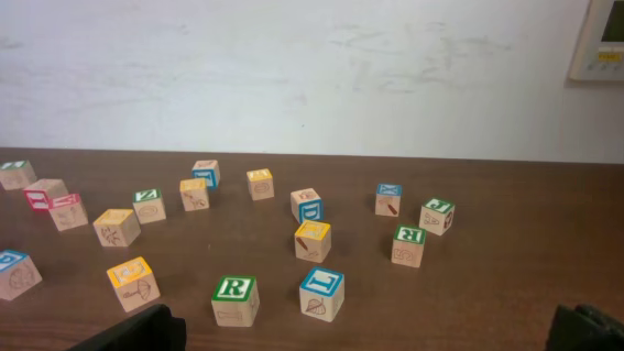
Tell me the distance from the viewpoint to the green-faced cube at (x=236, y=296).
approx. 11.6 inches
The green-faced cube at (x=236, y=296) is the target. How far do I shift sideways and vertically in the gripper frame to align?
left by 3.7 inches / down by 5.0 inches
